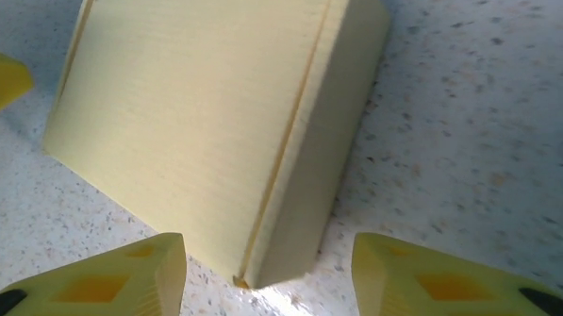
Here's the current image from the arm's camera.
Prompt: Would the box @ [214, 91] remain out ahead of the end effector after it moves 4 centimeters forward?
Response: Yes.

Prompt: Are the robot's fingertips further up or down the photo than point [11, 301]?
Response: Up.

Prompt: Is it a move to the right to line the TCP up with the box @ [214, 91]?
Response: No.

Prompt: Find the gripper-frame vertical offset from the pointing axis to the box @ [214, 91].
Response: 2.1 centimeters up.

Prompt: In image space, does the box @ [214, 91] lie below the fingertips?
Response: No.

